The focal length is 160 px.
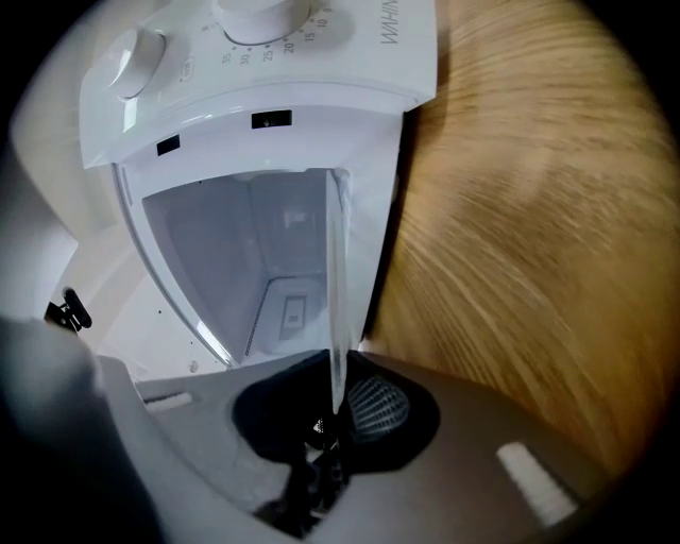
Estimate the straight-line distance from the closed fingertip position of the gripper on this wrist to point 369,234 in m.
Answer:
0.087

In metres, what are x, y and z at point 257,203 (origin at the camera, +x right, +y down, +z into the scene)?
(-0.186, -0.150, 0.320)

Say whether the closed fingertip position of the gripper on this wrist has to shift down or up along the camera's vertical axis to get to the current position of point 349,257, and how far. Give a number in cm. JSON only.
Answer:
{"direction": "up", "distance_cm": 6.4}

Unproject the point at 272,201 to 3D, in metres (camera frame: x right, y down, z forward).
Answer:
(-0.152, -0.155, 0.325)

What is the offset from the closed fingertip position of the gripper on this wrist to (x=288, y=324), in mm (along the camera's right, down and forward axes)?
(-112, 71, 240)

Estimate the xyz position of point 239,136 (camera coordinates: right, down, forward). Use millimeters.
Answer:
(-61, -81, 70)

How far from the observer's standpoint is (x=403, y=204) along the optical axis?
121 millimetres

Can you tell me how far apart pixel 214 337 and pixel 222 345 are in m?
0.024

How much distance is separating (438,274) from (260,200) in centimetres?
36.5

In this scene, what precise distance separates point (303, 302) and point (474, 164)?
0.405 m

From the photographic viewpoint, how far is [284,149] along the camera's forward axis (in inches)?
3.15

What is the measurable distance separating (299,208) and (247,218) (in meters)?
0.119

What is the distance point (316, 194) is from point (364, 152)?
0.272 metres

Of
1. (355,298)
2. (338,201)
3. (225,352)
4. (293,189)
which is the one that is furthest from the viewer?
(293,189)

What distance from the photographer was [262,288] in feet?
1.288

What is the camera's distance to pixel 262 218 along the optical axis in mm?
345

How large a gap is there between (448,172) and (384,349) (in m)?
0.175

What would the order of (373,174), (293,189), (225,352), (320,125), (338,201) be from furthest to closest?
(293,189)
(225,352)
(338,201)
(373,174)
(320,125)

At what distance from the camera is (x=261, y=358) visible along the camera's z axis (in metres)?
0.258

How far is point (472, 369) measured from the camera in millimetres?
58

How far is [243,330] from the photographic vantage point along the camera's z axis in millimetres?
276

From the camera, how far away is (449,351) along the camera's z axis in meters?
0.075

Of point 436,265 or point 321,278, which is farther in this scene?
point 321,278

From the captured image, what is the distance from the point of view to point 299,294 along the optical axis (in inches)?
16.46

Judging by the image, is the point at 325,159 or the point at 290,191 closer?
the point at 325,159

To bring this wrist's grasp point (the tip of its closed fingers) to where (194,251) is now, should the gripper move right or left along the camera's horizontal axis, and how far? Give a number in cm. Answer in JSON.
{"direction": "left", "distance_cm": 17.8}

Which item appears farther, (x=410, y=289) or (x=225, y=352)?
(x=225, y=352)
